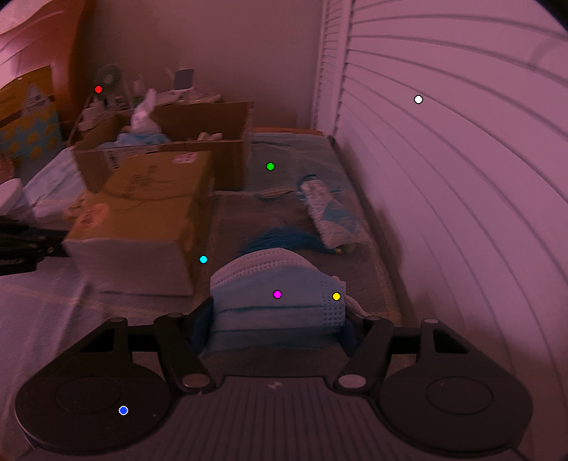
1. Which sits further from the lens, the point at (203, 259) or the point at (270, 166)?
The point at (270, 166)
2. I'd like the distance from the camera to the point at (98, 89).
590 millimetres
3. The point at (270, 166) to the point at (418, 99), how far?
203 millimetres
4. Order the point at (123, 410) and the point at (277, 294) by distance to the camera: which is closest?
The point at (123, 410)
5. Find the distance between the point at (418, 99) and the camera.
180 millimetres
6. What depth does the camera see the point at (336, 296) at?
109 millimetres
